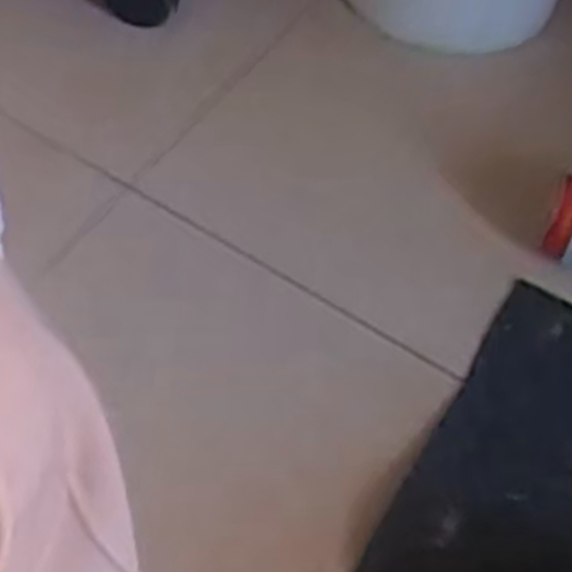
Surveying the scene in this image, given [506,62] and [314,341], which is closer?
[314,341]

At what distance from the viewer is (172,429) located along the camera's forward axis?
768 millimetres

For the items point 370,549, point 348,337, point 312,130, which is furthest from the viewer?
point 312,130

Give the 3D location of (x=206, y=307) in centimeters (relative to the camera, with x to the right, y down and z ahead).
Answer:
(-5.6, 1.5, 81.3)

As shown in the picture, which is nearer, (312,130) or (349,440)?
(349,440)

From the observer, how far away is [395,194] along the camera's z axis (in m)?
0.945

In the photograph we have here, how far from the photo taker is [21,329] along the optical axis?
251mm

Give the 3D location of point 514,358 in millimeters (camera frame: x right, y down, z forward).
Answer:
(148, 46, 764)

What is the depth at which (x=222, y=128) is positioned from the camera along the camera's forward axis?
2.975 ft

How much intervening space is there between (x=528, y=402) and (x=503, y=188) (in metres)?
0.270

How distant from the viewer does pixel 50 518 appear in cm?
30.3

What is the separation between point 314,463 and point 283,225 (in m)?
0.246

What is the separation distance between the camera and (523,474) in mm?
718

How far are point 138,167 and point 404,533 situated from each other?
0.352 m

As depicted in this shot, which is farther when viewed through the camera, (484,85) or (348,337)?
(484,85)

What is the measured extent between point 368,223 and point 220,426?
0.249 m

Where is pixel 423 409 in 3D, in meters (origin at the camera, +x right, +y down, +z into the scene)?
(0.086, 0.077, 0.740)

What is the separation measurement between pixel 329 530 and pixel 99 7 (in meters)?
0.481

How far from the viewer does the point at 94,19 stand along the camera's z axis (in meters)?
0.946

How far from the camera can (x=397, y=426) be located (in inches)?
29.01

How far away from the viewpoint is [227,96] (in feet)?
2.960

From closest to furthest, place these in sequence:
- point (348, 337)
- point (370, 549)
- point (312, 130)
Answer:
1. point (370, 549)
2. point (348, 337)
3. point (312, 130)

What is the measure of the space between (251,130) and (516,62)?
0.241m
